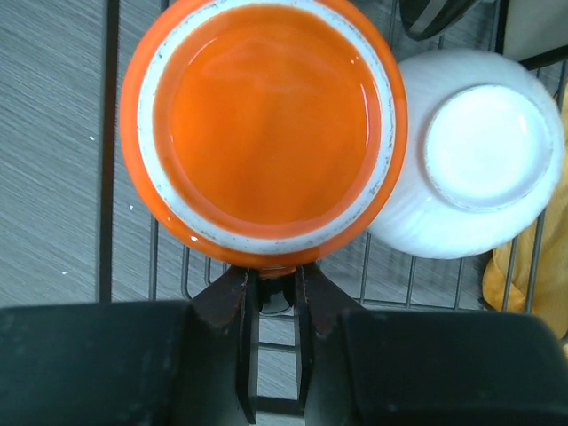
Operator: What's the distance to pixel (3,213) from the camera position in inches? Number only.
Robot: 10.0
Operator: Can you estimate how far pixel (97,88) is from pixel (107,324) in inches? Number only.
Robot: 10.0
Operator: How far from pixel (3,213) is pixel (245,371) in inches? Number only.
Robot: 10.6
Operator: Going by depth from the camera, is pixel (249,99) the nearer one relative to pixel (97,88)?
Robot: Yep.
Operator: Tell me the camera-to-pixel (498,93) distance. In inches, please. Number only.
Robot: 5.6
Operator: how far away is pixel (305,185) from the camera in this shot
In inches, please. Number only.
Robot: 3.9
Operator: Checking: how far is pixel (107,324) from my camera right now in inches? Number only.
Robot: 1.3
